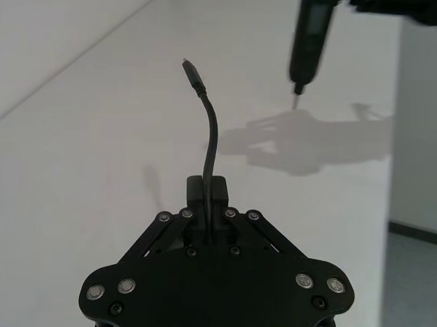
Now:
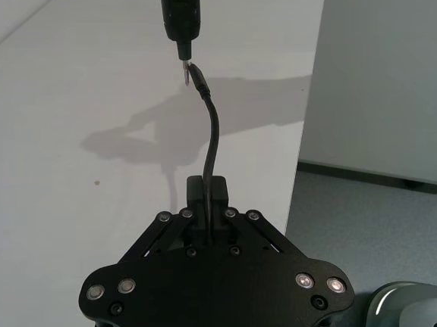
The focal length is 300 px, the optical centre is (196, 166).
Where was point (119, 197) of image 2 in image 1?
hidden
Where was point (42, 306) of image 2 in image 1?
out of view
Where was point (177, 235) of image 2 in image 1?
on the gripper
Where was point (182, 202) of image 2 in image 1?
hidden
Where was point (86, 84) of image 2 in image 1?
[137, 129]
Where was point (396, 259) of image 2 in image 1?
out of view
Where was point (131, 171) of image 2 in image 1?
hidden
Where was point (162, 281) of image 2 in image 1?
on the gripper
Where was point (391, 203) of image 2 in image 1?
out of view
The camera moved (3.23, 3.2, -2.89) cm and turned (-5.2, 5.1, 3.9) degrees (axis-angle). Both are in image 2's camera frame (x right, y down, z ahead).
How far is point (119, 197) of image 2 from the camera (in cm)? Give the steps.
Match in image 1: hidden, so can't triangulate
Estimated depth ≈ 25.2 cm
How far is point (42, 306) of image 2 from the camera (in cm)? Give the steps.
Match in image 1: out of view, so can't triangulate
Estimated depth ≈ 20.4 cm
